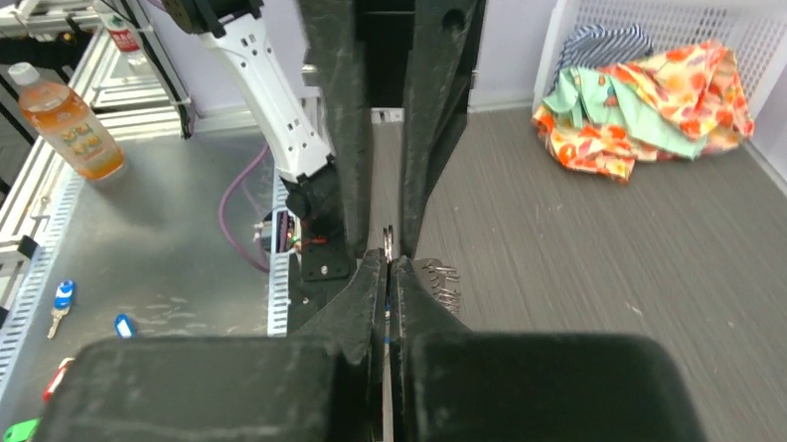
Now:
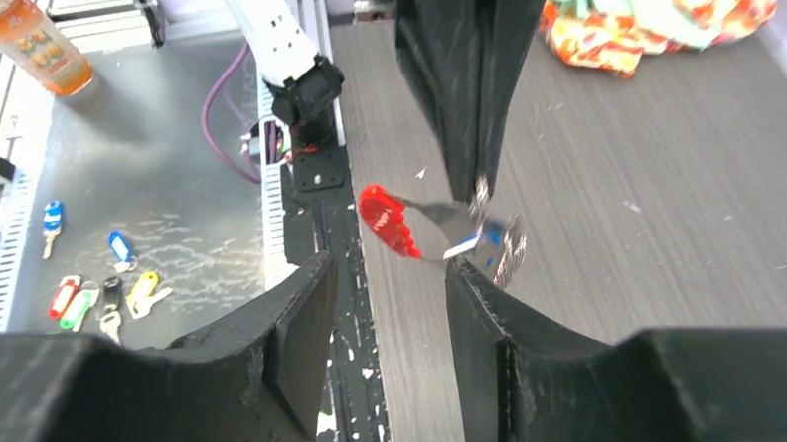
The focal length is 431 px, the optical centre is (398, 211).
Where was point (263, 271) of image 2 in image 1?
hidden
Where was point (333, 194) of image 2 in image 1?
[338, 285]
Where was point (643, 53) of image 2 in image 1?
[636, 160]
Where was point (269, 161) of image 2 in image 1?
[279, 250]
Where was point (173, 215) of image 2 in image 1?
[180, 299]
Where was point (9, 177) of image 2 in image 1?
[29, 254]
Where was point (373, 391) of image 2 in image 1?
out of view
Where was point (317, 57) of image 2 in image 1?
[329, 156]
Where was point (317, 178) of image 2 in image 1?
[324, 269]
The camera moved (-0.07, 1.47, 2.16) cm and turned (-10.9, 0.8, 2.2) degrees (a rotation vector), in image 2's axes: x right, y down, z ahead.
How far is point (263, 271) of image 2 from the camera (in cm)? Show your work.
Same point in image 1: hidden, so can't triangulate
Estimated depth ≈ 56.1 cm
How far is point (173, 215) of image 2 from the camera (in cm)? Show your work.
Same point in image 1: (180, 299)
Lens distortion: small
With the camera's turn undone = (180, 299) rotated by (10.9, -0.8, -2.2) degrees = (179, 224)
Disparity in y = 224 - 215 = 9 px, too small to triangulate
Estimated depth ≈ 60.1 cm
